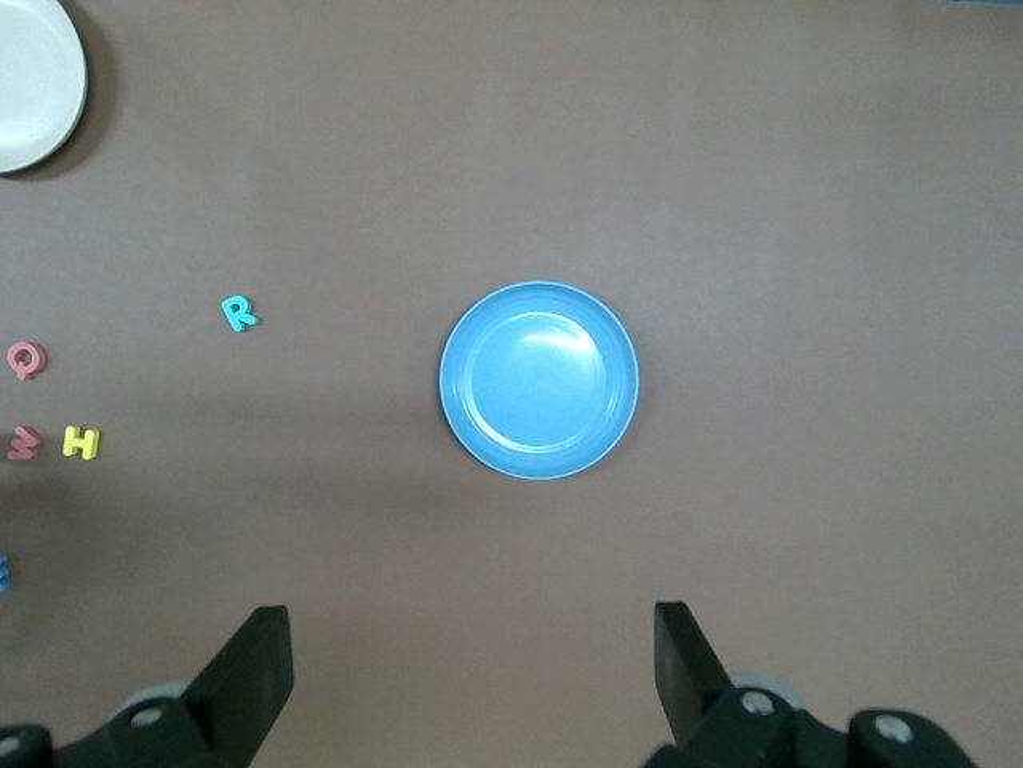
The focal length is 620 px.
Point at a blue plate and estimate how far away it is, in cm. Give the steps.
Pixel: (537, 364)
Edges: (440, 380), (638, 380)
Span in pixels = 638 − 440 = 198 px
Actual span ≈ 19.6 cm
Distance from the camera = focal length × actual span ÷ span in pixels = 620 × 19.6 ÷ 198 = 61.4 cm
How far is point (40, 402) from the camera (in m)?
0.644
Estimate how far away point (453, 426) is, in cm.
61.8
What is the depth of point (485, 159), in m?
0.619
